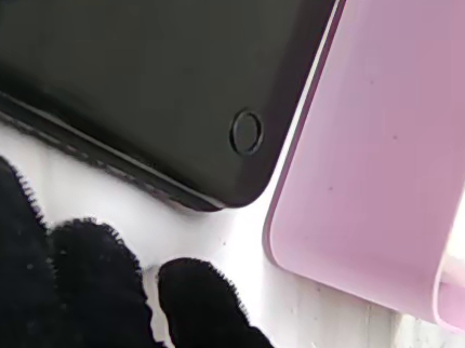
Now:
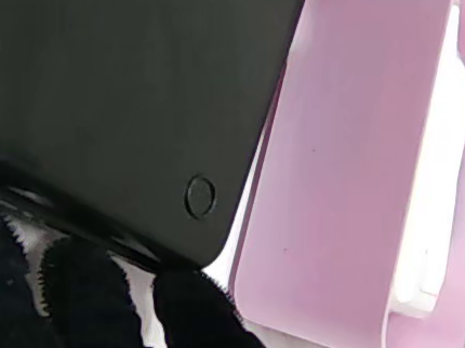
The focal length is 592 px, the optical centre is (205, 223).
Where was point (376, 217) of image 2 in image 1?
[435, 162]
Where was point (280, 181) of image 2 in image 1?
[330, 120]
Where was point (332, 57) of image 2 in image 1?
out of view
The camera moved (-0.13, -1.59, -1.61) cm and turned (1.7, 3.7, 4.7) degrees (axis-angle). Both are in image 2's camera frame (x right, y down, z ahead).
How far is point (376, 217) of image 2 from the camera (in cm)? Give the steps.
Same point in image 1: (435, 162)
Lens distortion: small
Without the rotation = (435, 162) rotated by (-1.7, -3.7, -4.7) degrees = (387, 164)
Shift in y = 164 - 217 = -53 px
Pixels from centre = 164 - 223 = -59 px
Depth = (focal length * move down - pixels from centre * move ahead) / shift = (592 * (-1.59) - (-59) * (-1.61)) / (-53) = (-941.28 - 94.99) / (-53) = -1036.27 / (-53) = 19.6 cm
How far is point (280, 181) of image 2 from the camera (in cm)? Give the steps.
Same point in image 1: (330, 120)
Lens distortion: small
Without the rotation = (330, 120) rotated by (-1.7, -3.7, -4.7) degrees = (282, 131)
Shift in y = 131 - 181 = -50 px
Pixels from centre = 131 - 223 = -92 px
Depth = (focal length * move down - pixels from centre * move ahead) / shift = (592 * (-1.59) - (-92) * (-1.61)) / (-50) = (-941.28 - 148.12) / (-50) = -1089.4 / (-50) = 21.8 cm
